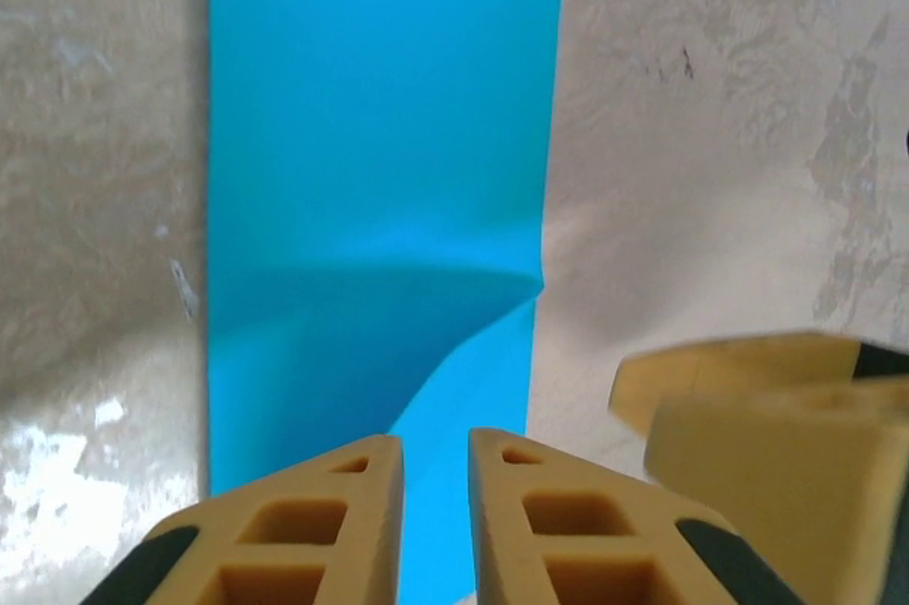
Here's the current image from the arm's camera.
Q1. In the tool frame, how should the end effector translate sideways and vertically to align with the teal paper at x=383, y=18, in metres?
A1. The gripper should go 0.011m left and 0.060m up.

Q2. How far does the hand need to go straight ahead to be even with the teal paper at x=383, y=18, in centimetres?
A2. 6.8cm or so.

